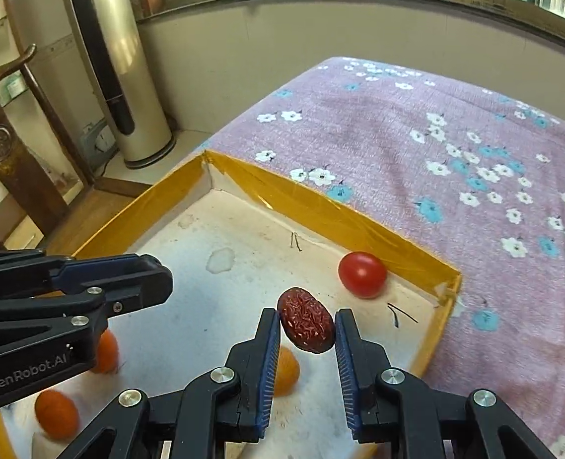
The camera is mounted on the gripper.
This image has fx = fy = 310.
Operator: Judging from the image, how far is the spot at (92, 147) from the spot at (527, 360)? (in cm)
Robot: The distance is about 224.3 centimeters.
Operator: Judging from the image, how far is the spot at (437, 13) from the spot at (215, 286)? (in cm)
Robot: The distance is about 111.9 centimeters.
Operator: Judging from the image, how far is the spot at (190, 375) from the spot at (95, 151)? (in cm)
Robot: The distance is about 209.8 centimeters.
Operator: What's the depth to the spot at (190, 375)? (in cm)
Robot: About 17.3 centimeters.
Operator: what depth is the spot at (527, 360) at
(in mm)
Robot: Its depth is about 141 millimeters.
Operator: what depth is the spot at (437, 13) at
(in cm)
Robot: 75.6 centimeters, roughly.
